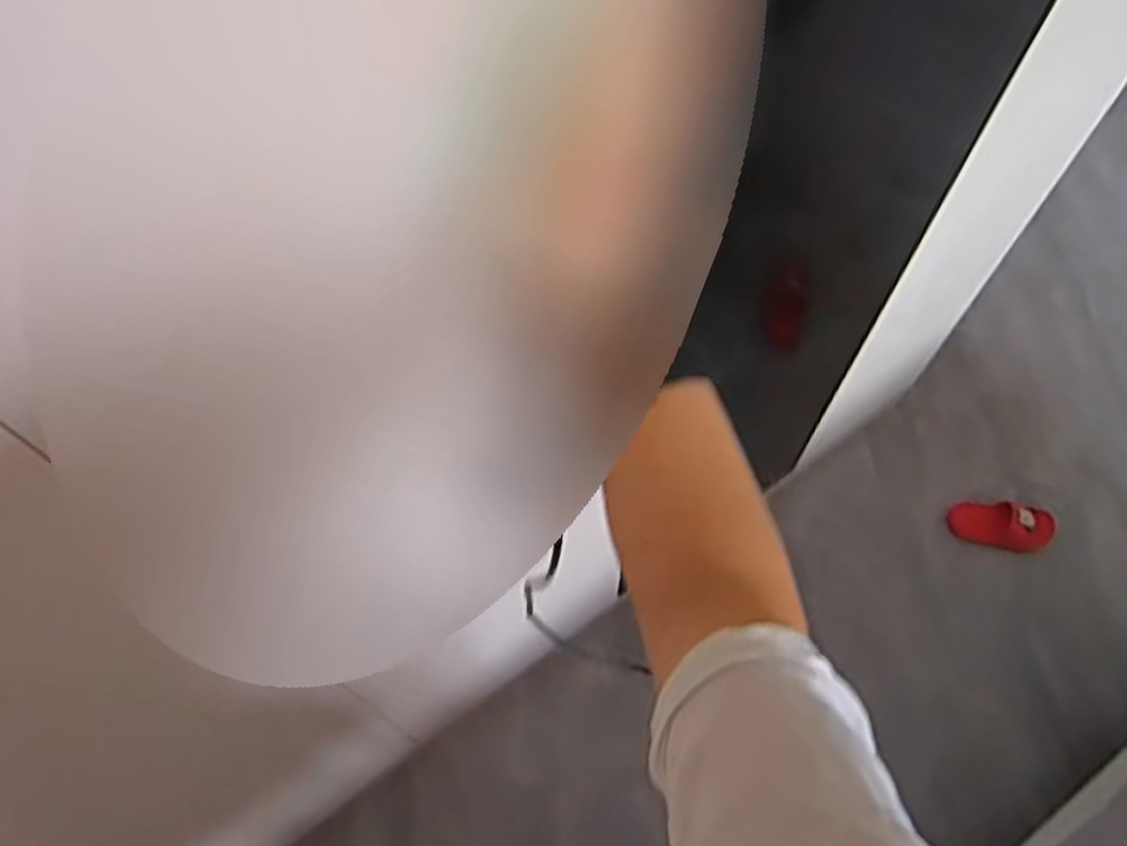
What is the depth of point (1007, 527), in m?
1.54
